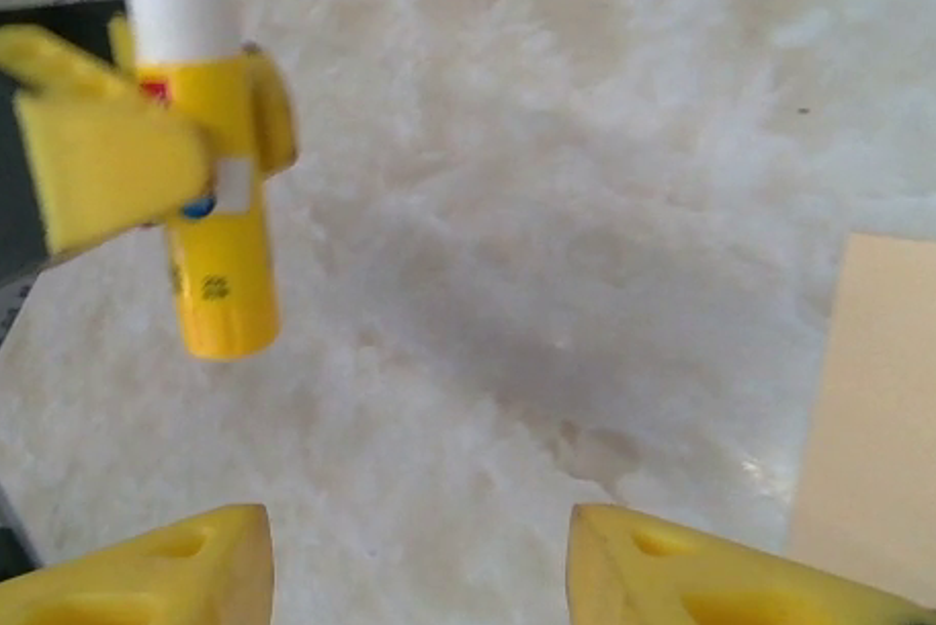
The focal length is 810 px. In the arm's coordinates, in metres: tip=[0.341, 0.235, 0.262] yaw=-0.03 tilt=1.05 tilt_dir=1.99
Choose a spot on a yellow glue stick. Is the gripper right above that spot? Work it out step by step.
Yellow glue stick: pixel (193, 62)
Where the gripper would land: (851, 590)
Error right in the picture ≈ -0.060 m
Error up in the picture ≈ 0.099 m
Picture right, in the arm's axes = (cos(yaw), sin(yaw)) = (cos(-0.03), sin(-0.03)) = (1.000, -0.030)
Picture up, in the arm's axes = (-sin(yaw), cos(yaw)) = (0.030, 1.000)
Move = error right * picture right + error up * picture up = -0.060 * (1.000, -0.030) + 0.099 * (0.030, 1.000) = (-0.057, 0.101) m
New position = tip + move = (0.341, 0.235) + (-0.057, 0.101) = (0.284, 0.336) m
Distance to move = sqrt((-0.057)^2 + 0.101^2) = 0.116 m
Lined up (within 0.02 m)? 0.116 >= 0.02, so no
